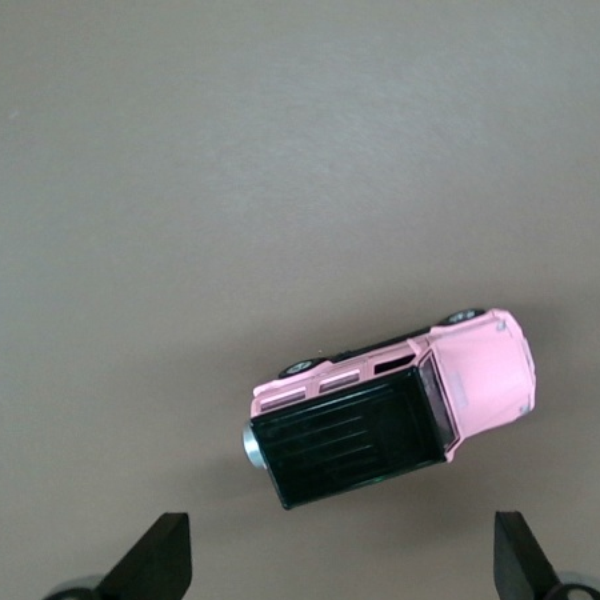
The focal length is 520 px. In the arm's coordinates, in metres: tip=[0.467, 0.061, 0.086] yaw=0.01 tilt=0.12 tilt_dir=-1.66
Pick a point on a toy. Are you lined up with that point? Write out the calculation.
Toy: pixel (347, 420)
Going straight down, the gripper lands at: (352, 454)
Error right in the picture ≈ -0.002 m
Error up in the picture ≈ 0.014 m
Picture right, in the arm's axes = (cos(yaw), sin(yaw)) = (cos(0.01), sin(0.01)) = (1.000, 0.010)
Picture up, in the arm's axes = (-sin(yaw), cos(yaw)) = (-0.010, 1.000)
Move = error right × picture right + error up × picture up = -0.002 × (1.000, 0.010) + 0.014 × (-0.010, 1.000) = (-0.002, 0.014) m
New position = tip + move = (0.467, 0.061) + (-0.002, 0.014) = (0.465, 0.075) m
Length of the move = √((-0.002)² + 0.014²) = 0.014 m
Lined up (within 0.02 m)? 0.014 < 0.02, so yes
